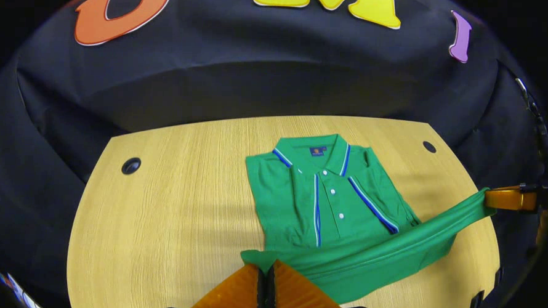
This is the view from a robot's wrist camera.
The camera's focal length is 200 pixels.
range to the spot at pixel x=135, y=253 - 8 in
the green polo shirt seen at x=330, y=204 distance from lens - 12 in
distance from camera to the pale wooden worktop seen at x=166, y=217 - 10 in
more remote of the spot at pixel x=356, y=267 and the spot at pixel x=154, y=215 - the spot at pixel x=154, y=215
